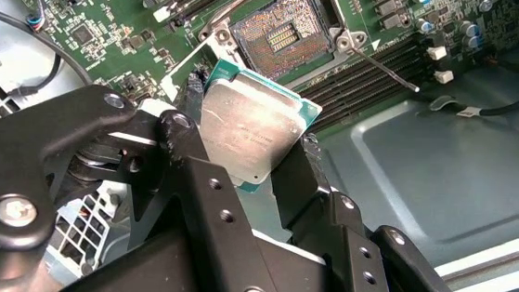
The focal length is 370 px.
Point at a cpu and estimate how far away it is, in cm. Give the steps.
Location: (250, 133)
Edges: (202, 103), (289, 149)
Size in pixels = sqrt((289 - 202)^2 + (149 - 103)^2) = 98 px
Physical size ≈ 4.0 cm
Distance from the camera = focal length * physical size / size in pixels = 370 * 4.0 / 98 = 15.1 cm
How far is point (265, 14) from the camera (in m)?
0.25
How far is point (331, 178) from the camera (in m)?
0.26
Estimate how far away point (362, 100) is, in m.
0.28
